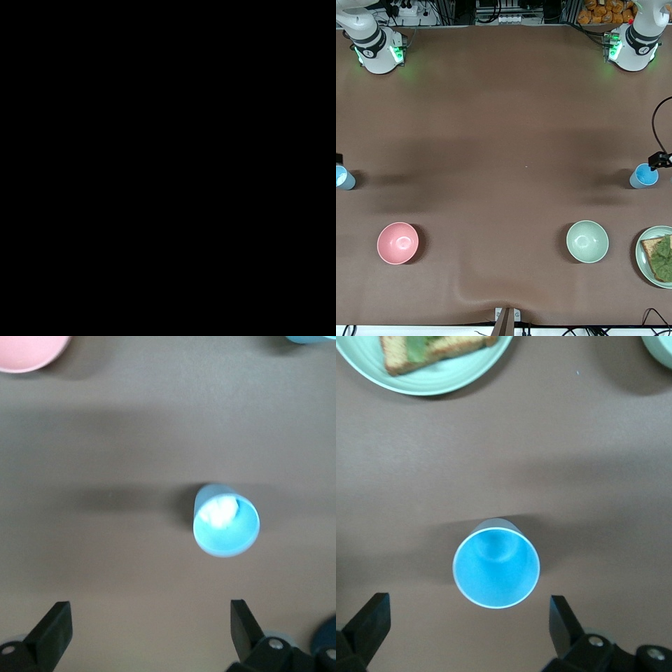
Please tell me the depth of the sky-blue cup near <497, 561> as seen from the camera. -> about 324 millimetres
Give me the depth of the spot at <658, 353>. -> about 255 millimetres
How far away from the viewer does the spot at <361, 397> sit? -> about 287 millimetres
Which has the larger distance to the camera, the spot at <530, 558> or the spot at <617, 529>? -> the spot at <617, 529>
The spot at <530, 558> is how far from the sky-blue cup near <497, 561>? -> about 68 millimetres
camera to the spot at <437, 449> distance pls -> about 300 millimetres
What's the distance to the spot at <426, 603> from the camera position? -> about 333 millimetres
